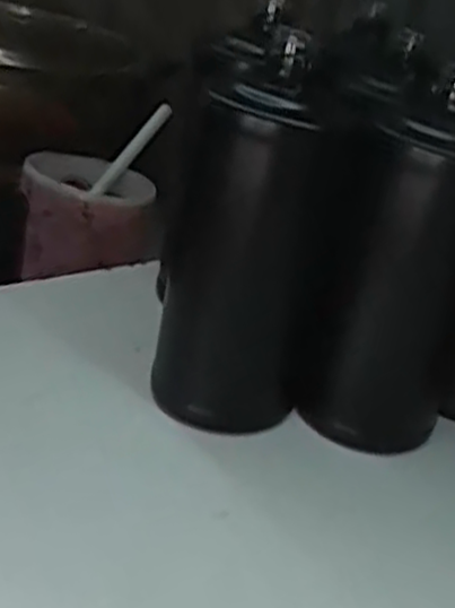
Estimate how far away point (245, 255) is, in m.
0.396
